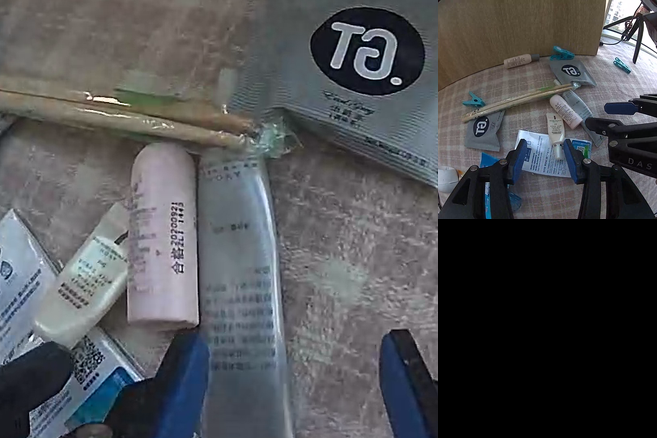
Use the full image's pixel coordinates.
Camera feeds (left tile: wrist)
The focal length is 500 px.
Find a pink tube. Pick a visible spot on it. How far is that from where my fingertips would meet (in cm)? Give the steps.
Where the fingertips would meet: pixel (296, 347), depth ≈ 12.9 cm
Pink tube: pixel (163, 255), depth ≈ 13.2 cm
Forward = object depth - fingertip depth = 13.2 - 12.9 = 0.3 cm
Right of the fingertips ≈ -3.6 cm
Down from the fingertips ≈ -2.4 cm
Straight-line distance = √(forward² + right² + down²) = √(0.3² + (-3.6)² + (-2.4)²) = 4.3 cm
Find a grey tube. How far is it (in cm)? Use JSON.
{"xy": [246, 320], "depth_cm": 13.3}
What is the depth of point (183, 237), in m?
0.14
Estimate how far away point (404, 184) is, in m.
0.14
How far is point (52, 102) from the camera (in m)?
0.16
